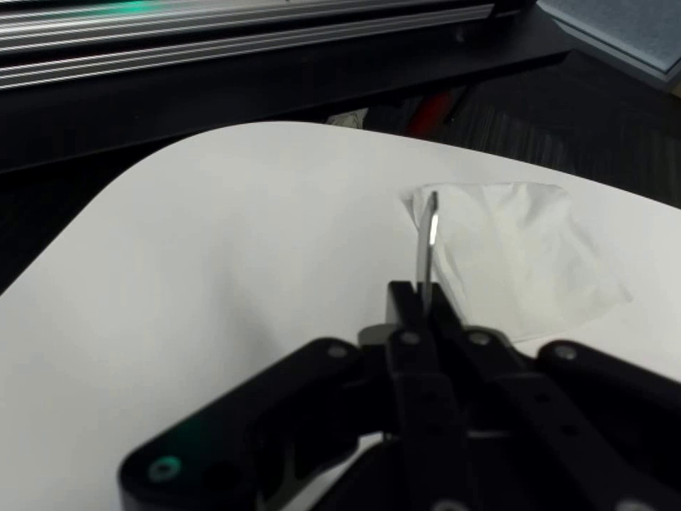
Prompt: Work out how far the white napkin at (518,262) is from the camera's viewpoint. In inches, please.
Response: Roughly 12.5 inches

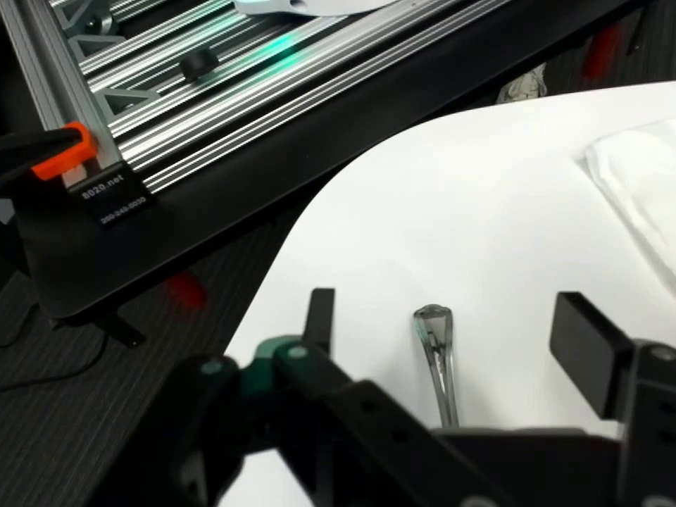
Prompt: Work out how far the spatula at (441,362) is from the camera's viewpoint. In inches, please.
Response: Roughly 10.1 inches

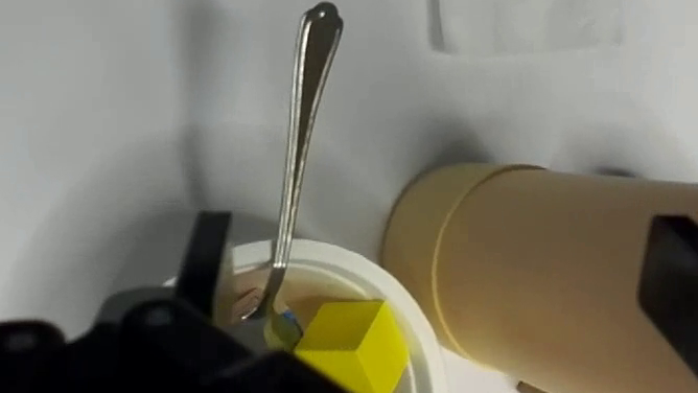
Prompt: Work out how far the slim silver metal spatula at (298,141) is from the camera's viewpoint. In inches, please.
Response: Roughly 10.9 inches

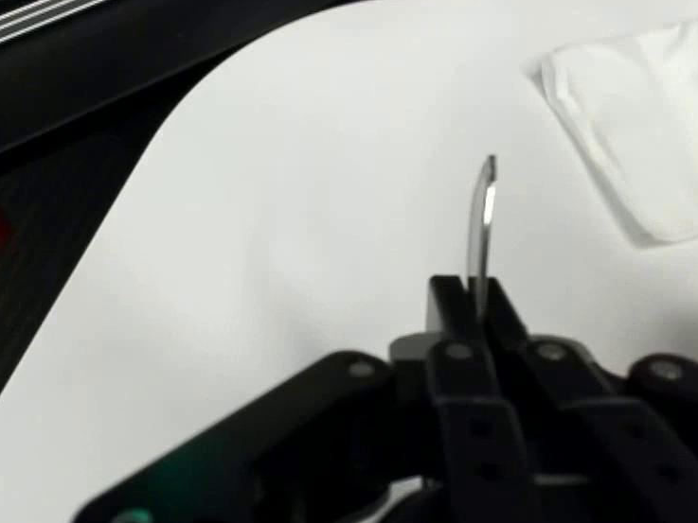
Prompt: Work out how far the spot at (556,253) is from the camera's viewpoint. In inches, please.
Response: Roughly 11.3 inches

